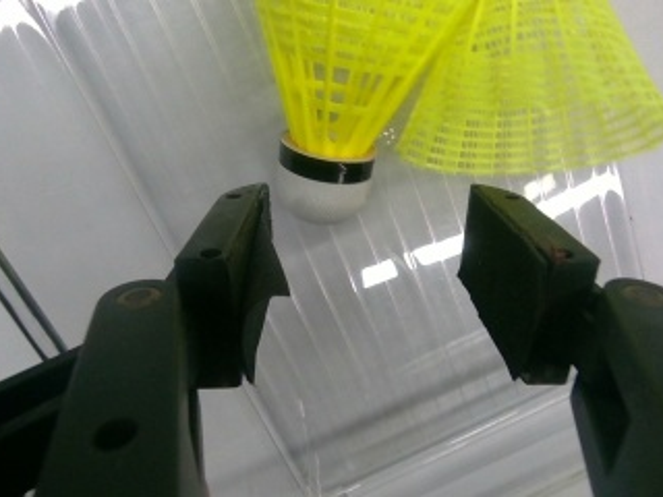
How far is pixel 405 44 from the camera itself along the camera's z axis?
0.345 feet

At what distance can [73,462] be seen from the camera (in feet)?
0.162

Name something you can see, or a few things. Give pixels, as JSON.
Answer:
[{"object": "black band", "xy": [326, 179]}]

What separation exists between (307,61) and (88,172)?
77mm

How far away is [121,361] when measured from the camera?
0.208 ft

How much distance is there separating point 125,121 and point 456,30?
0.317ft

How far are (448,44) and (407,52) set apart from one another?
1.0cm

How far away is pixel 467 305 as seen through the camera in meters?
0.165

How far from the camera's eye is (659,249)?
170mm

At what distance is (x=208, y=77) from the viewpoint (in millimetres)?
135

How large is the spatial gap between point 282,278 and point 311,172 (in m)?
0.032

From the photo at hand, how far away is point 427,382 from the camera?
17.1cm

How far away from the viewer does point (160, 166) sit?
0.457ft

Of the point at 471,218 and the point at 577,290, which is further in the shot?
the point at 471,218

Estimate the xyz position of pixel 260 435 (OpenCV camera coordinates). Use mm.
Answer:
(-26, 69, 167)

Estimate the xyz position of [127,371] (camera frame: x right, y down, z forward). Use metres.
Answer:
(-0.028, 0.017, 0.062)

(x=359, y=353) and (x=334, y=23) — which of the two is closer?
(x=334, y=23)

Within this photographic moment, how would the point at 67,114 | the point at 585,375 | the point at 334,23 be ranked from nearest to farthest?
the point at 585,375, the point at 334,23, the point at 67,114
